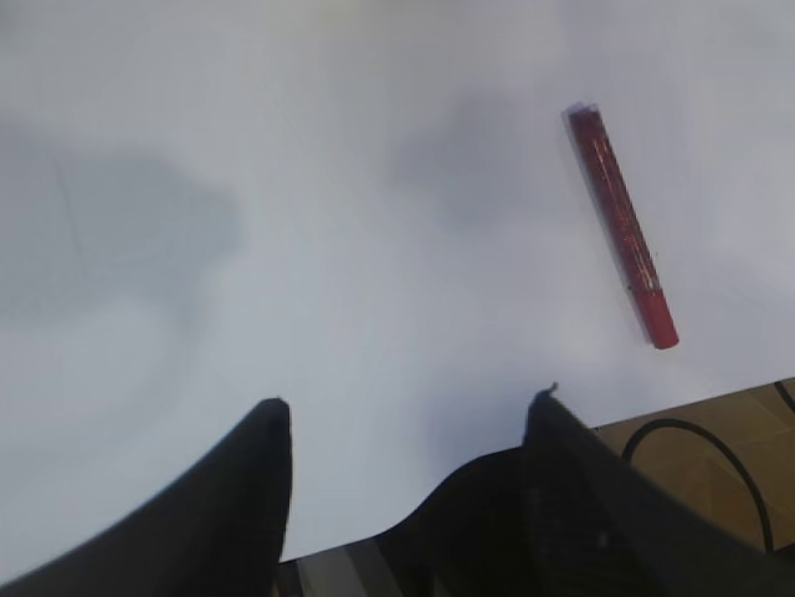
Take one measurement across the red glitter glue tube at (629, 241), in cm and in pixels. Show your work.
Physical span ≈ 13.1 cm
Endpoints: (580, 109), (668, 347)
Apparent span = √((668 − 580)² + (347 − 109)²) = 254 px
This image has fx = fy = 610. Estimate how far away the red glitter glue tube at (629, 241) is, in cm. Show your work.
Distance from the camera = focal length × physical span / apparent span = 610 × 13.1 / 254 = 31.5 cm
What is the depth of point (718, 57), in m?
0.329
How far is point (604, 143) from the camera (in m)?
0.309
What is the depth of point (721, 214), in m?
0.332
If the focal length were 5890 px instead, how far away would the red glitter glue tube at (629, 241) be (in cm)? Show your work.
Distance from the camera = focal length × physical span / apparent span = 5890 × 13.1 / 254 = 303.8 cm
